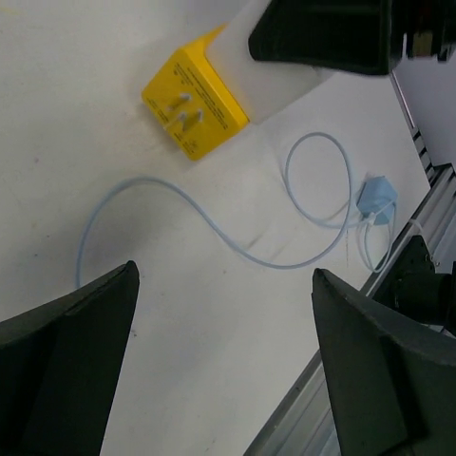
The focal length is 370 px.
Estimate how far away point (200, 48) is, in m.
0.219
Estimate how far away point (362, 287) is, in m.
0.448
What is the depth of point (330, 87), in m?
0.440
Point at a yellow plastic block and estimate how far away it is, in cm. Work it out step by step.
Pixel: (188, 99)
Opposite edges: (175, 52), (232, 136)
Size in pixels = sqrt((232 - 175)**2 + (136 - 52)**2) = 102 px
Actual size ~ 5.9 cm
Distance = focal length * actual size / size in pixels = 370 * 5.9 / 102 = 21.4 cm
